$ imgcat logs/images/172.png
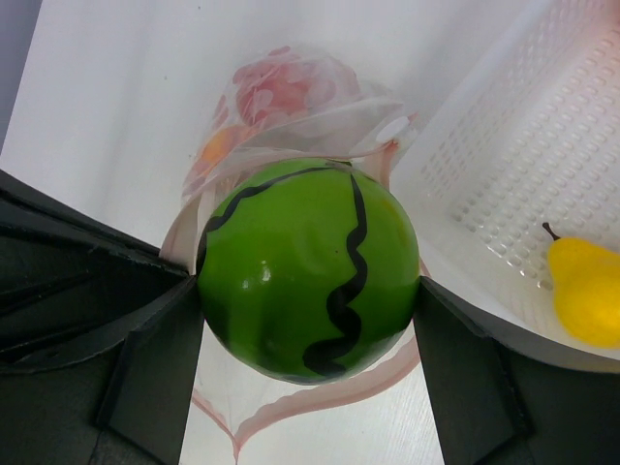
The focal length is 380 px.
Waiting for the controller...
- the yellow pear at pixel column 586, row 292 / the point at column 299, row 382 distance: 238 mm
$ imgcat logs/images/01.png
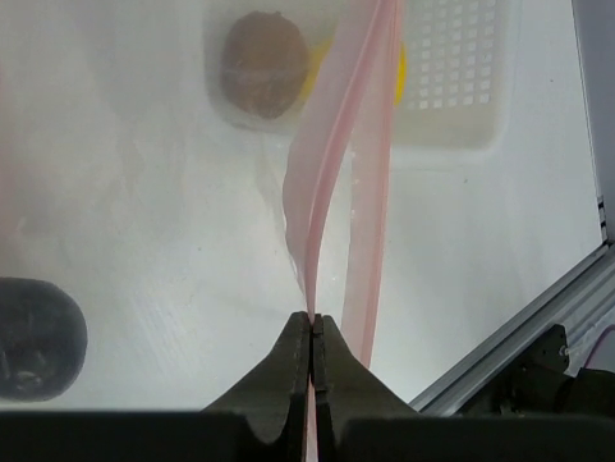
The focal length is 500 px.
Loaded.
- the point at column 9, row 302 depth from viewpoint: 310 mm
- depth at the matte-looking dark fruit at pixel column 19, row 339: 313 mm
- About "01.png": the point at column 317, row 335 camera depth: 120 mm
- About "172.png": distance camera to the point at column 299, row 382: 122 mm
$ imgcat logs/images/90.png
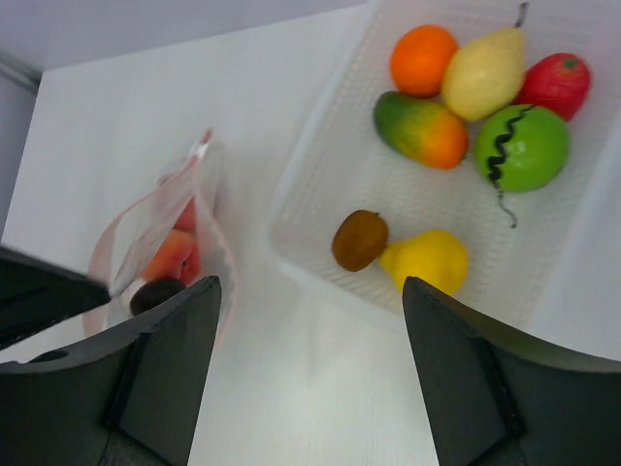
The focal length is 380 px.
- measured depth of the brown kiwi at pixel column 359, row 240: 396 mm
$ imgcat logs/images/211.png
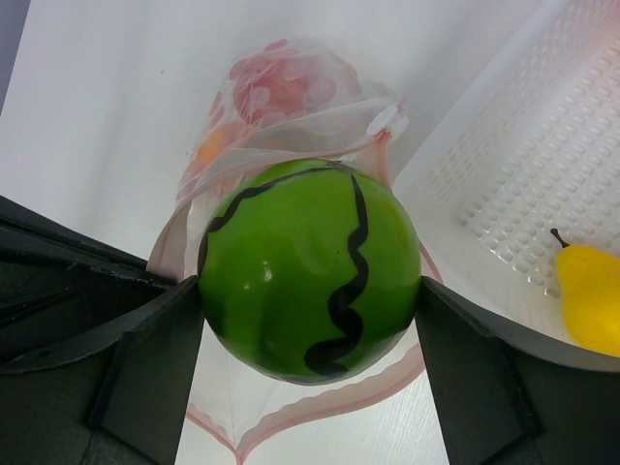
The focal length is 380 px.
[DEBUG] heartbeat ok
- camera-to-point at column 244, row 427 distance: 395 mm
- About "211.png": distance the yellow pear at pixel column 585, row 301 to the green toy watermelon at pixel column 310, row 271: 240 mm
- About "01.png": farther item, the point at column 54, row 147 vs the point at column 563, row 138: the point at column 563, row 138
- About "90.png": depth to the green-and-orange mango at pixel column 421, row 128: 393 mm
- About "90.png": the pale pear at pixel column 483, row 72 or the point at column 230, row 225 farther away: the point at column 230, row 225
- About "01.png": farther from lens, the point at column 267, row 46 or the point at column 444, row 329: the point at column 444, row 329
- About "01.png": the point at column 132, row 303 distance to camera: 352 mm
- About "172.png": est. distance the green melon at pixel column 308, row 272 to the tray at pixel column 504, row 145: 306 mm
